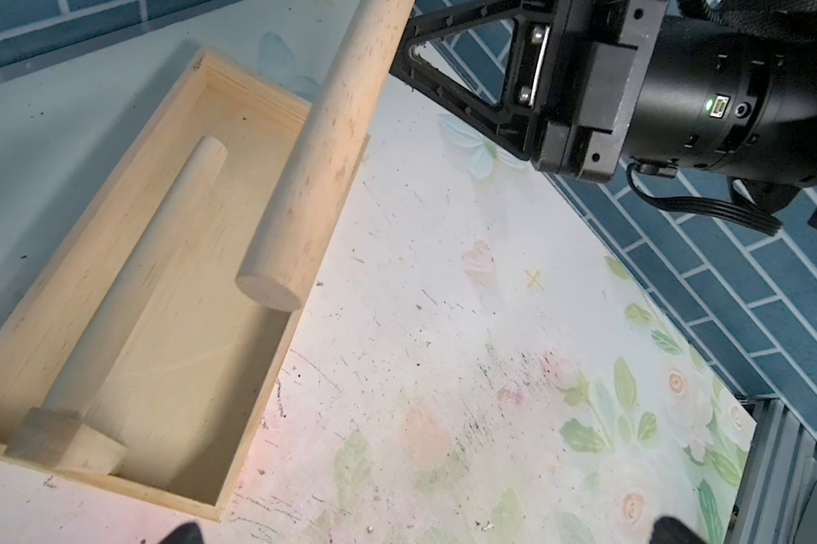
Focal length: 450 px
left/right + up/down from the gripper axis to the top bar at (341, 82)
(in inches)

To line the gripper up with the top bar at (341, 82) in its own frame, it should move 1.1 inches to the left and 2.9 inches up.

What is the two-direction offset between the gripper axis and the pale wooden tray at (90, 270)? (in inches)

It's 9.0 inches to the left and 2.0 inches down in the gripper's frame.

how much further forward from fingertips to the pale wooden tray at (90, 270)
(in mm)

That'd be 211 millimeters.

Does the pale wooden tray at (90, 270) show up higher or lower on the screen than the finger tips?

The pale wooden tray at (90, 270) is higher in the camera image.

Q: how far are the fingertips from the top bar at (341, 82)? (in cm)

I'd put it at 11.9 centimeters.

